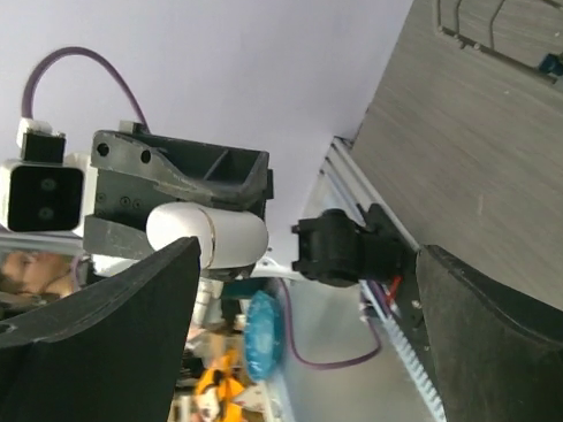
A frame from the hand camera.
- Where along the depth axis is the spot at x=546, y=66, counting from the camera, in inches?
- 11.4 in
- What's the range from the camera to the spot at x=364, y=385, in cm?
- 65.0 cm
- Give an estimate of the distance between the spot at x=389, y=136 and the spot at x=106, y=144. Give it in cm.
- 49.7 cm
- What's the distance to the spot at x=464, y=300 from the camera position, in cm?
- 9.8 cm
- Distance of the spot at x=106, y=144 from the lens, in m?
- 0.261 m
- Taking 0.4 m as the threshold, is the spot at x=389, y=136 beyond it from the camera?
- yep
